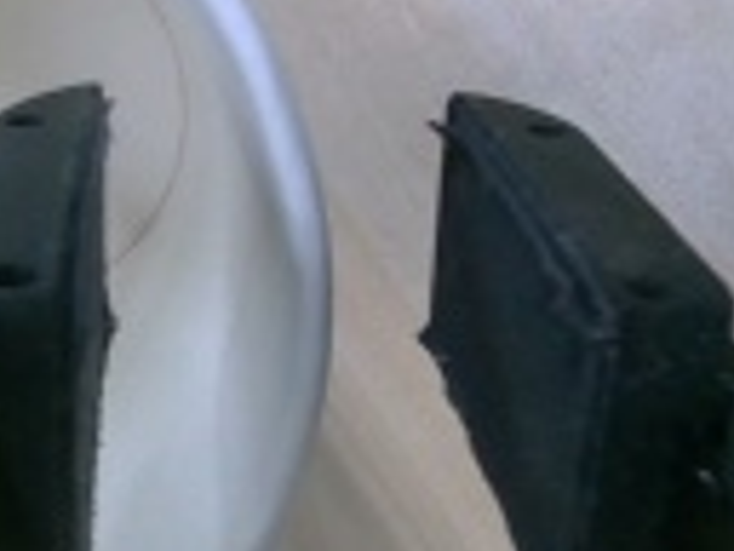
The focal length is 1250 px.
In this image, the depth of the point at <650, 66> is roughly 0.22 m.
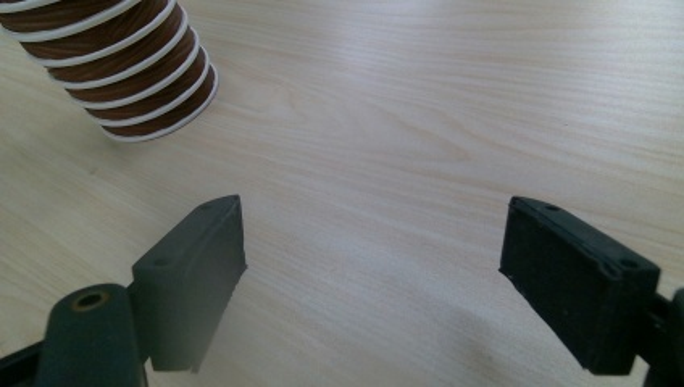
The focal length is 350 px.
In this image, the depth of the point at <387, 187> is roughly 0.17 m.
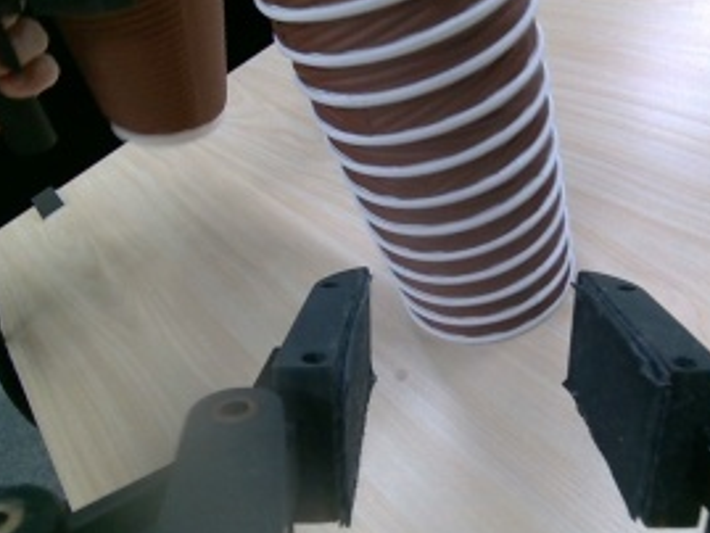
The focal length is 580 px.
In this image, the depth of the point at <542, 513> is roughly 0.20 m.
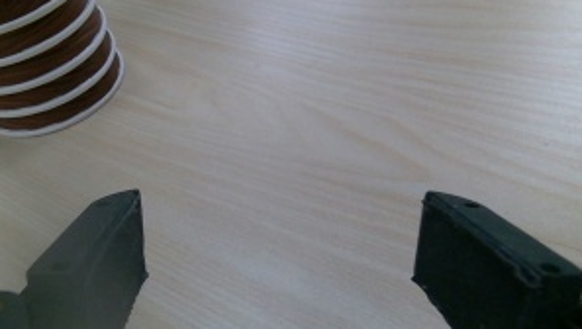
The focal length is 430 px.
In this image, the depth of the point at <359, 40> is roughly 0.25 m.
